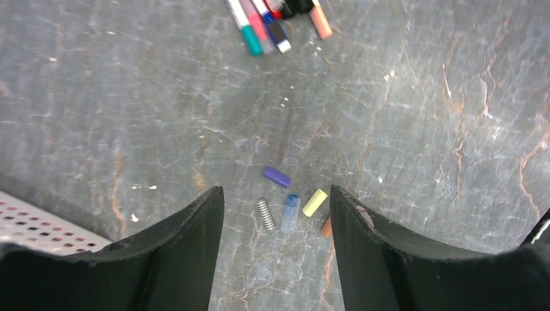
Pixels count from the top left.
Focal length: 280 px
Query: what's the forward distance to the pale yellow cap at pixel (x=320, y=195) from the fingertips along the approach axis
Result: 7.7cm.
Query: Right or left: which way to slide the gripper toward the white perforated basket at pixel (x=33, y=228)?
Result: Left.
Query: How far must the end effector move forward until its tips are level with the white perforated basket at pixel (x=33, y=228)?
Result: 5.4cm.
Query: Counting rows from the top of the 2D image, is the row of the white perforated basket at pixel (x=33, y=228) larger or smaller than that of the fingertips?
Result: Larger.
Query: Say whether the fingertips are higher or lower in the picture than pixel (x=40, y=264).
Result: Higher.
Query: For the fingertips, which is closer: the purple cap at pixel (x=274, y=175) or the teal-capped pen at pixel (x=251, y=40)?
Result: The purple cap.
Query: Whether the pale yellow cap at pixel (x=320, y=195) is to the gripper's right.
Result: Yes.
